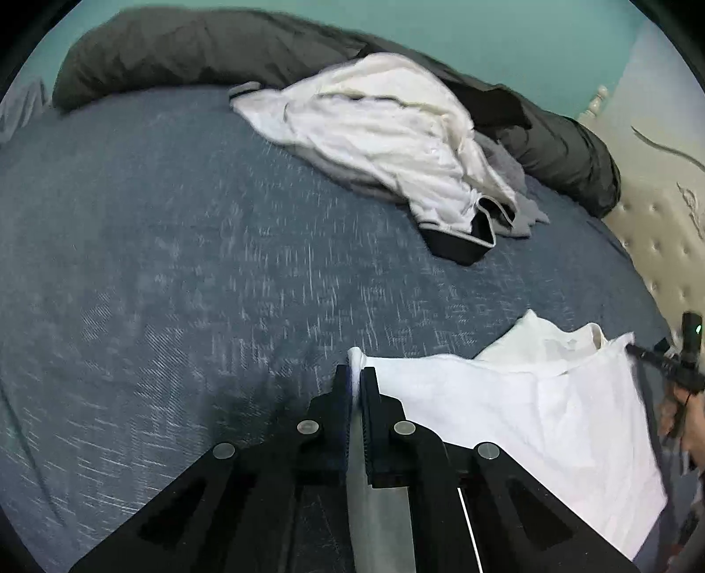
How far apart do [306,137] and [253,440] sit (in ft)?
0.91

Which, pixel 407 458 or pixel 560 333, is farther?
pixel 560 333

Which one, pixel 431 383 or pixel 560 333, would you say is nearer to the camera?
pixel 431 383

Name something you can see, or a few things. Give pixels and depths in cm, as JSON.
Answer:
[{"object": "blue woven bedspread", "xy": [198, 264], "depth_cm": 14.7}, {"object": "white cotton T-shirt", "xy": [530, 410], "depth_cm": 14.4}]

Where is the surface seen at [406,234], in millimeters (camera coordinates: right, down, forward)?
(48, -46, 239)

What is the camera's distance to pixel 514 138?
1.738 feet

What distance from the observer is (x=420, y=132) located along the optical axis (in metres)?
0.29

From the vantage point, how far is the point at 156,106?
27.4 centimetres

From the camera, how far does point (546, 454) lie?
0.13 metres

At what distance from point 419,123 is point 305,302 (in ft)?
0.93

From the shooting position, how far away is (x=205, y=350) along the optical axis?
0.12m

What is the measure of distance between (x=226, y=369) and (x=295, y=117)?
28.7 cm

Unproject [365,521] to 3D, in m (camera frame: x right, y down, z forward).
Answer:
(0.006, 0.105, 0.089)

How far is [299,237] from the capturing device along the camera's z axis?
0.622 ft

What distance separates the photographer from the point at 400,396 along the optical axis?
0.429 ft

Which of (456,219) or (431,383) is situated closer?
(431,383)

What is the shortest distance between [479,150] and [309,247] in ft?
0.93

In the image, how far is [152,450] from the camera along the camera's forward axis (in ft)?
0.26
